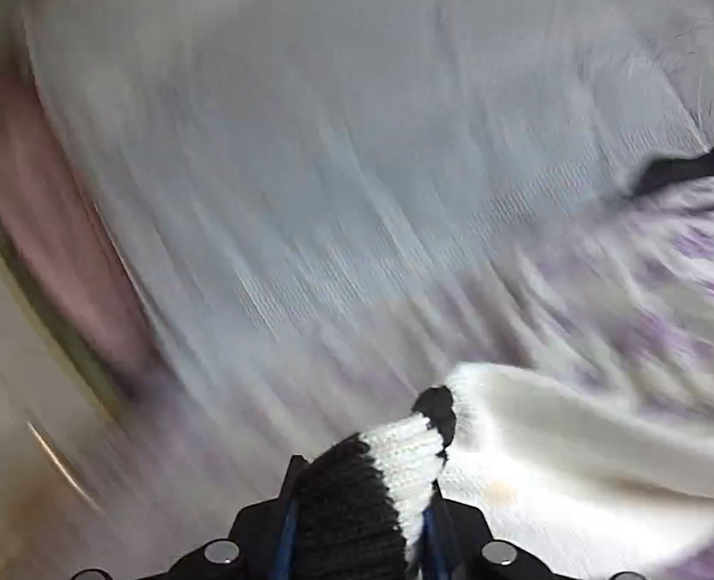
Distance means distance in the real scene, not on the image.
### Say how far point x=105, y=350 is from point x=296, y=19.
approximately 112.1 cm

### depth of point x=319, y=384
approximately 56.0 cm

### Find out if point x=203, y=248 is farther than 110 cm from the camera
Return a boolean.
false

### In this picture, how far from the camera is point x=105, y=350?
approximately 123.0 cm

